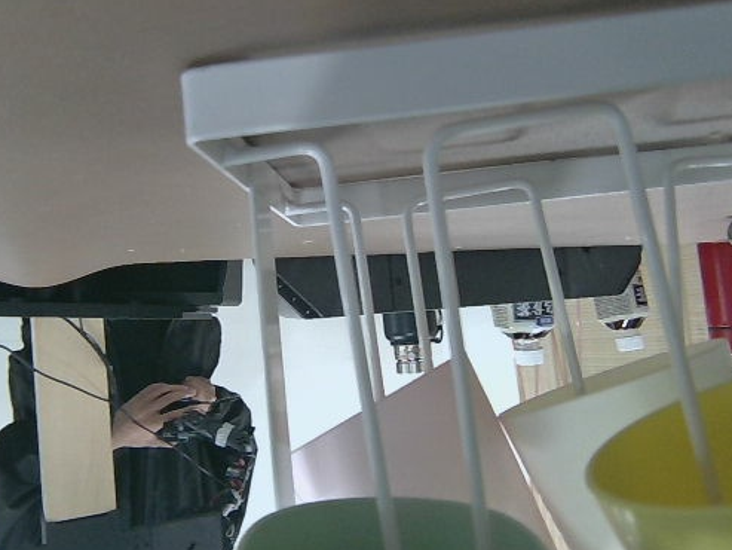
Out of point <119, 210> and point <708, 121>, which is closer in?
Point <708, 121>
camera to point <0, 121> distance pls
Give it in meters.
About 0.157 meters
Can you tell if point <487, 445> is closer to the camera than point <226, 296>? Answer yes or no.
Yes
Between point <0, 121> and point <708, 121>, what's the distance (meters)?
About 0.201 meters
I'd like the distance from the camera to point <472, 45>. Give it in meters.
About 0.127 meters
What depth does the camera see point <400, 440> at (meters)?
About 0.203 meters
